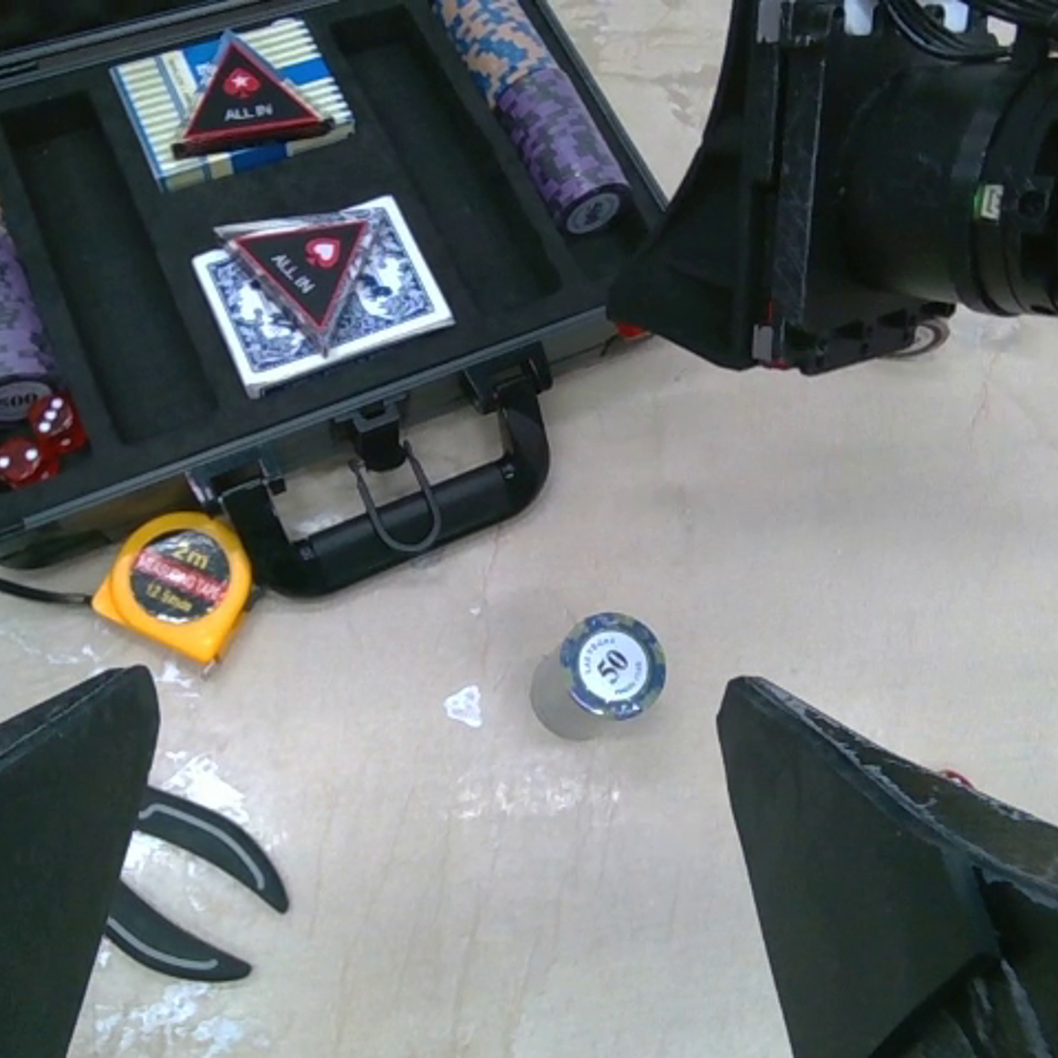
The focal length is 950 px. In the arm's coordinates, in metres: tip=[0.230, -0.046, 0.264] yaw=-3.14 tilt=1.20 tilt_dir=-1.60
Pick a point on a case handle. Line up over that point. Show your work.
Case handle: at (305, 567)
Where the gripper would land: (404, 814)
Error right in the picture ≈ -0.046 m
Error up in the picture ≈ 0.096 m
Picture right, in the arm's axes = (cos(yaw), sin(yaw)) = (cos(-3.14), sin(-3.14)) = (-1.000, -0.002)
Picture up, in the arm's axes = (-sin(yaw), cos(yaw)) = (0.002, -1.000)
Move = error right × picture right + error up × picture up = -0.046 × (-1.000, -0.002) + 0.096 × (0.002, -1.000) = (0.046, -0.096) m
New position = tip + move = (0.230, -0.046) + (0.046, -0.096) = (0.276, -0.142) m
Length of the move = √(0.046² + (-0.096)²) = 0.106 m
Lined up already (within 0.02 m)? 0.106 ≥ 0.02, so no
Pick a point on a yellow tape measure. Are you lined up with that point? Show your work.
Yellow tape measure: at (177, 589)
Where the gripper would land: (404, 814)
Error right in the picture ≈ -0.097 m
Error up in the picture ≈ 0.085 m
Picture right, in the arm's axes = (cos(yaw), sin(yaw)) = (cos(-3.14), sin(-3.14)) = (-1.000, -0.002)
Picture up, in the arm's axes = (-sin(yaw), cos(yaw)) = (0.002, -1.000)
Move = error right × picture right + error up × picture up = -0.097 × (-1.000, -0.002) + 0.085 × (0.002, -1.000) = (0.097, -0.085) m
New position = tip + move = (0.230, -0.046) + (0.097, -0.085) = (0.327, -0.131) m
Length of the move = √(0.097² + (-0.085)²) = 0.129 m
Lined up (within 0.02 m)? 0.129 ≥ 0.02, so no
